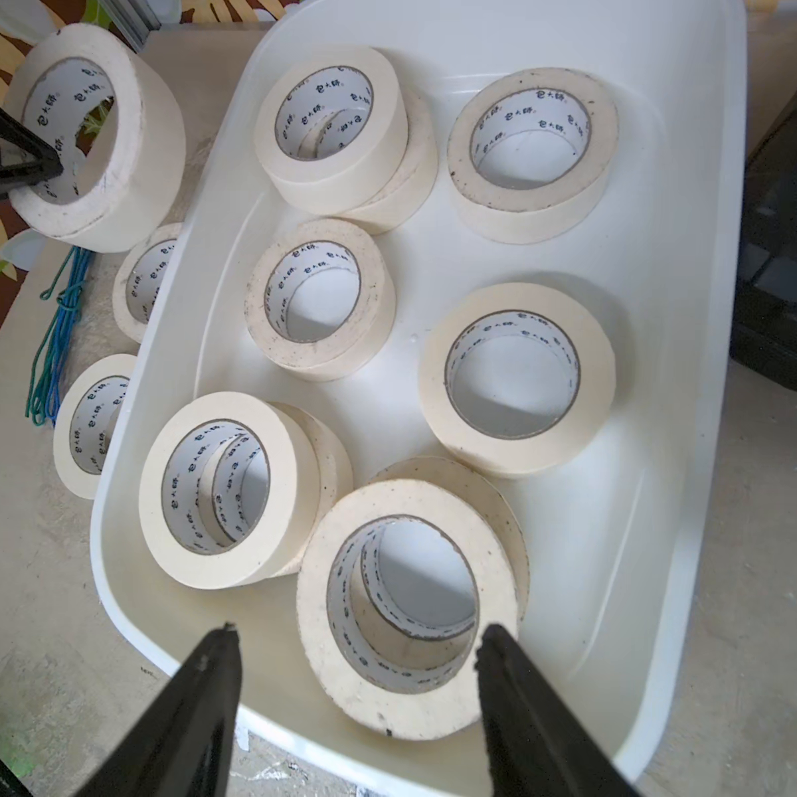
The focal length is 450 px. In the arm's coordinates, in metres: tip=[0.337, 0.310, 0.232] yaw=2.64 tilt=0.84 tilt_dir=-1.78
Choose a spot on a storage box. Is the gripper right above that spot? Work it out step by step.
Storage box: at (683, 345)
Spot straight below the gripper: (457, 592)
Gap right in the picture: about 0.127 m
Gap up in the picture: about 0.115 m
Picture right, in the arm's axes = (cos(yaw), sin(yaw)) = (cos(2.64), sin(2.64)) = (-0.877, 0.481)
Picture up, in the arm's axes = (-sin(yaw), cos(yaw)) = (-0.481, -0.877)
Move = gap right * picture right + gap up * picture up = 0.127 * (-0.877, 0.481) + 0.115 * (-0.481, -0.877) = (-0.167, -0.040) m
Target = tip + move = (0.337, 0.310) + (-0.167, -0.040) = (0.170, 0.270) m
Length of the move = sqrt((-0.167)^2 + (-0.040)^2) = 0.172 m
Lined up (within 0.02 m)? 0.172 >= 0.02, so no
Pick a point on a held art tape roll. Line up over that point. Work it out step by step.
Held art tape roll: at (132, 138)
Spot straight below the gripper: (457, 592)
Gap right in the picture: about -0.149 m
Gap up in the picture: about 0.230 m
Picture right, in the arm's axes = (cos(yaw), sin(yaw)) = (cos(2.64), sin(2.64)) = (-0.877, 0.481)
Picture up, in the arm's axes = (-sin(yaw), cos(yaw)) = (-0.481, -0.877)
Move = gap right * picture right + gap up * picture up = -0.149 * (-0.877, 0.481) + 0.230 * (-0.481, -0.877) = (0.020, -0.273) m
Target = tip + move = (0.337, 0.310) + (0.020, -0.273) = (0.357, 0.037) m
Length of the move = sqrt(0.020^2 + (-0.273)^2) = 0.274 m
Lined up before the move (within 0.02 m)? 0.274 >= 0.02, so no
